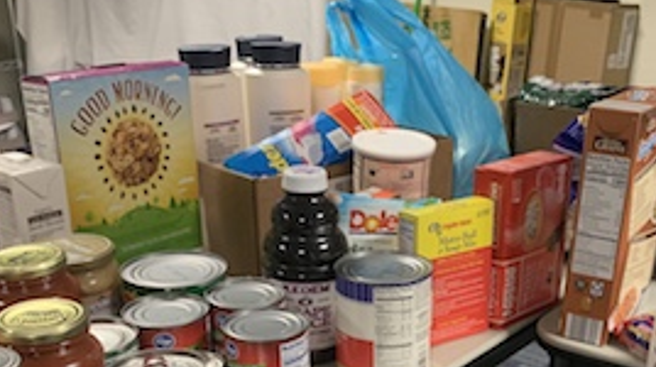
**What distance separates the blue plastic bag located at (417, 74) from the camera?**
144 cm

**So how far is the cardboard box located at (618, 209) from the blue plastic bag located at (417, 74)?**
44 cm

